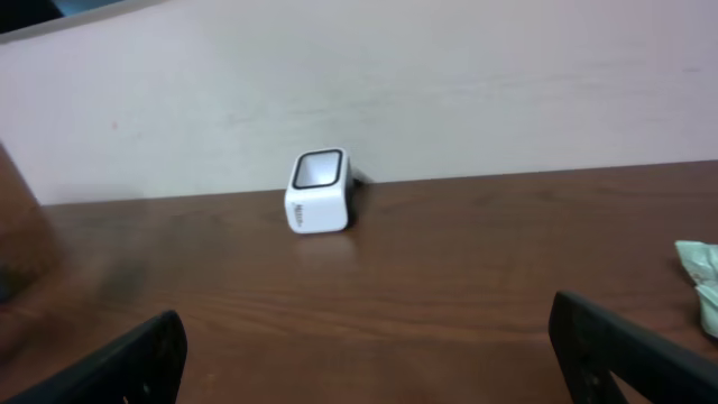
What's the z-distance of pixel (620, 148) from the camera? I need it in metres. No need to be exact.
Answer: 0.52
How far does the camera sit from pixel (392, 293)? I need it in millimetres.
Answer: 385
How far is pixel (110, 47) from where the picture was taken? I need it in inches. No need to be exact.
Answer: 25
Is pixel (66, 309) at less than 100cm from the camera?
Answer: yes
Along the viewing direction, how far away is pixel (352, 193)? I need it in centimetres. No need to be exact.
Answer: 62
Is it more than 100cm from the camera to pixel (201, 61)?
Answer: no
